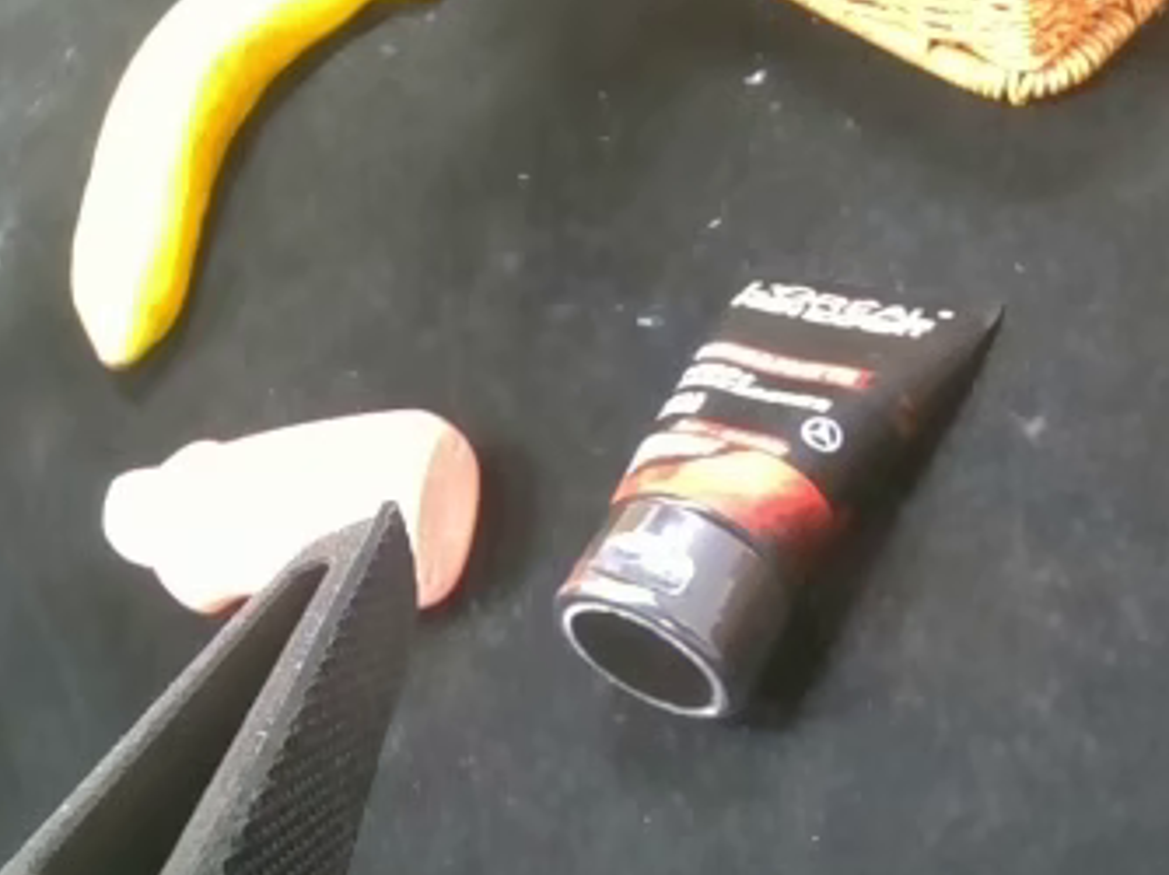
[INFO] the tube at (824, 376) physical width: 5.3 cm
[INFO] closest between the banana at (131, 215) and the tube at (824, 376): the tube
